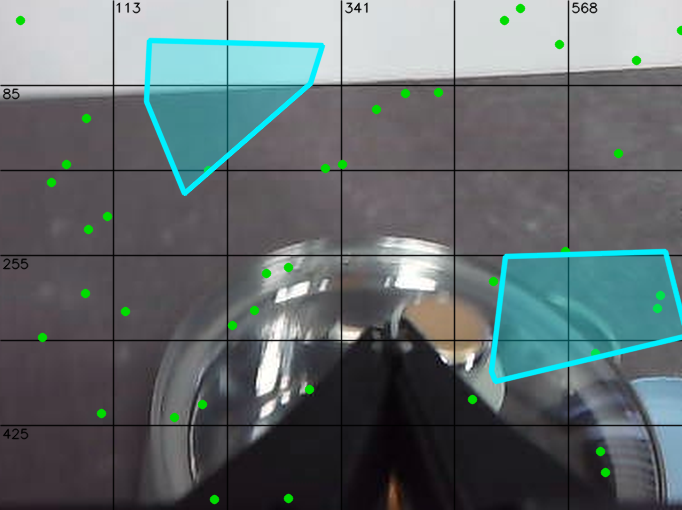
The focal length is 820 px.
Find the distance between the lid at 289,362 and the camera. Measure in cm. 45.0
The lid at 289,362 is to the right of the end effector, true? No
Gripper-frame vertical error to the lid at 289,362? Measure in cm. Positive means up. -18.0
